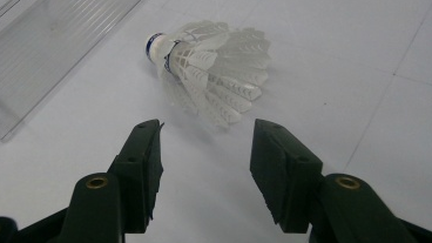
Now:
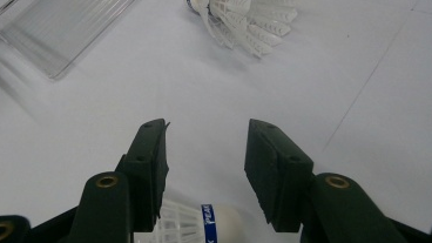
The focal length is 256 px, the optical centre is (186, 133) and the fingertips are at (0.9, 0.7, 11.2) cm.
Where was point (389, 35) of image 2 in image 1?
[370, 105]
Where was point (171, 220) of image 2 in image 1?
out of view
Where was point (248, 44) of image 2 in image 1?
[214, 109]
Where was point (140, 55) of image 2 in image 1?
[96, 116]
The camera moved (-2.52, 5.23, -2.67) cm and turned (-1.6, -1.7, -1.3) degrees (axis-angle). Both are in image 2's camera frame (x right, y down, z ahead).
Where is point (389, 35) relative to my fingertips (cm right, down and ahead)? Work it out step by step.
Match in image 1: (370, 105)
Lens distortion: small
With the camera's turn undone = (370, 105) rotated by (1.6, 1.7, 1.3) degrees = (383, 101)
Parallax in y = 101 - 35 = 66 px
Pixels from centre = 101 - 133 = -32 px
Depth = (focal length * move down - pixels from centre * move ahead) / parallax = (256 * 5.23 - (-32) * (-2.67)) / 66 = (1338.88 - 85.44) / 66 = 1253.44 / 66 = 19.0 cm
Right of the camera ≈ 15.3 cm
Down from the camera ≈ -7.3 cm
From the fingertips = (right, down, depth) - fingertips = (15.3, -7.3, 19.0) - (0.9, 0.7, 11.2) = (14.4, -8.0, 7.8) cm
Between the fingers? no
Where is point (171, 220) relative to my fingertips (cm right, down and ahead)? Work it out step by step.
Match in image 1: out of view, so can't triangulate
Depth by eye ≈ 15.8 cm
Right of the camera = (x - centre x) * depth / focal length = (171 - 186) * 15.8 / 256 = -0.9 cm
Down from the camera = (y - centre y) * depth / focal length = (220 - 133) * 15.8 / 256 = 5.4 cm
From the fingertips = (right, down, depth) - fingertips = (-0.9, 5.4, 15.8) - (0.9, 0.7, 11.2) = (-1.8, 4.7, 4.6) cm
Between the fingers? no
